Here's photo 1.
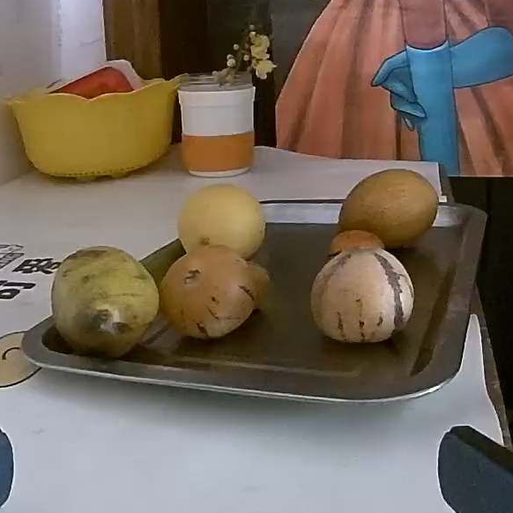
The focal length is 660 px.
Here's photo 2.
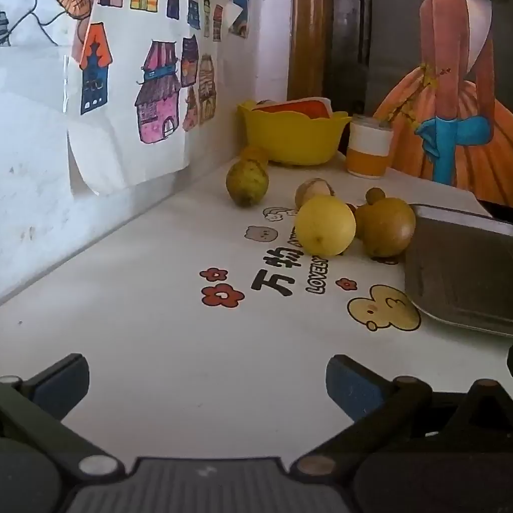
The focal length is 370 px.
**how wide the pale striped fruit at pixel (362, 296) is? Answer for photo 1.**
Close to 1.9 inches.

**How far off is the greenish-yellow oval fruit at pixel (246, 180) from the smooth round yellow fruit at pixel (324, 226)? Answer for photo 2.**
About 5.5 inches, straight-line.

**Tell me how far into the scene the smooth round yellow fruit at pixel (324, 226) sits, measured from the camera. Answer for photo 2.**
The depth is 12.2 inches.

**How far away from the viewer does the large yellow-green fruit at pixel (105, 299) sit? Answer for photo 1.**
Roughly 11.2 inches.

